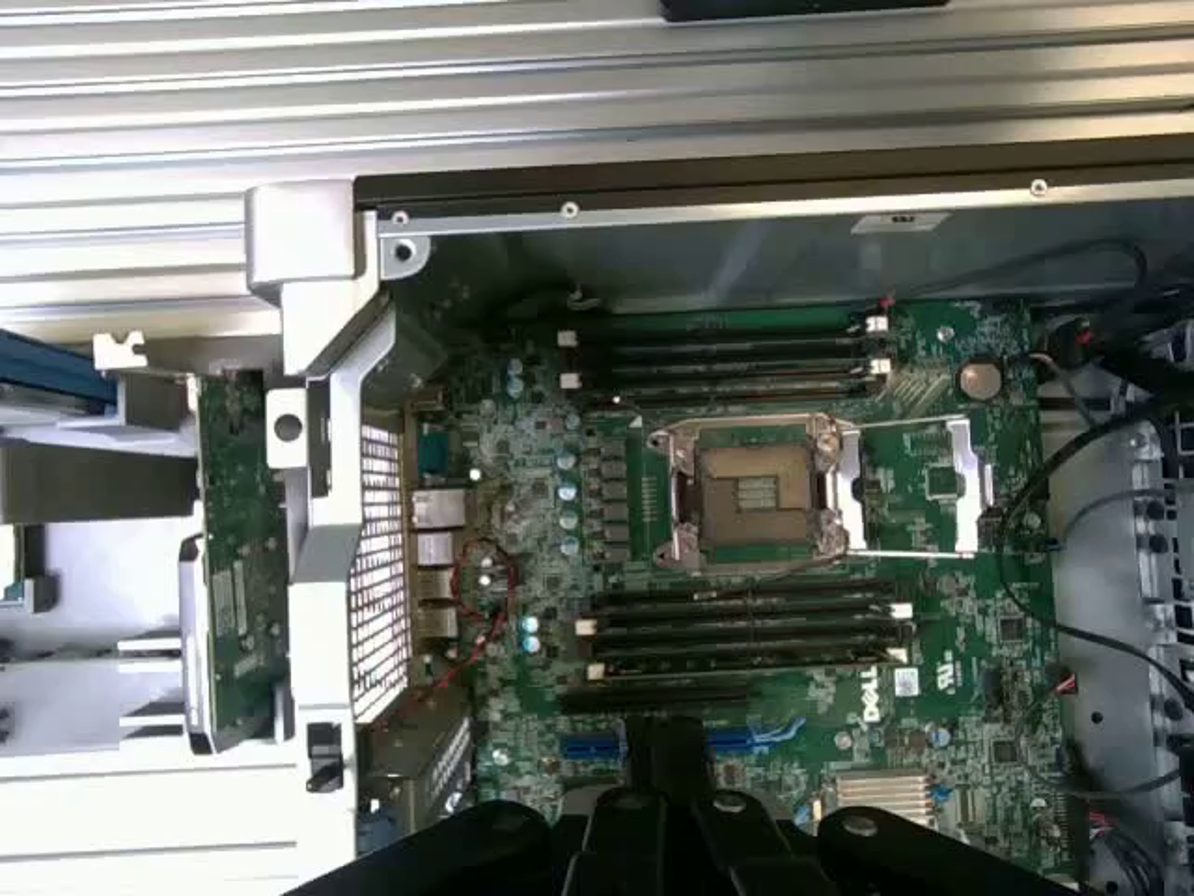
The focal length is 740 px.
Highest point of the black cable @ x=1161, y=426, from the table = 2.1 centimetres
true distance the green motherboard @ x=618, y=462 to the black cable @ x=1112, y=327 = 26.0 centimetres
